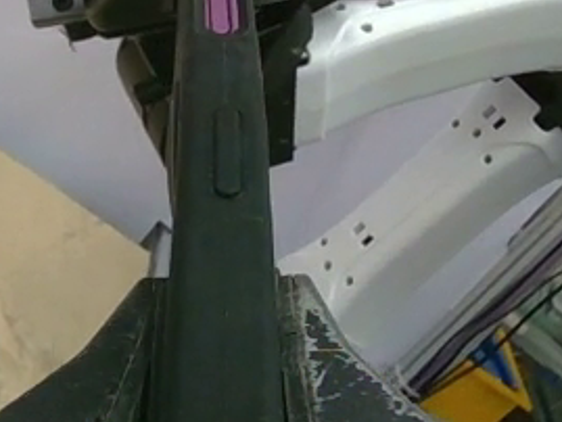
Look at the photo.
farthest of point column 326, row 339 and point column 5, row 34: point column 5, row 34
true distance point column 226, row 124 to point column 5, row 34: 27.8 in
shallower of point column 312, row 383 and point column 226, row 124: point column 312, row 383
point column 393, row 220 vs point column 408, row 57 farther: point column 393, row 220
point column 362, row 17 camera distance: 16.0 in
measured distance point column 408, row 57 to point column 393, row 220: 5.7 in
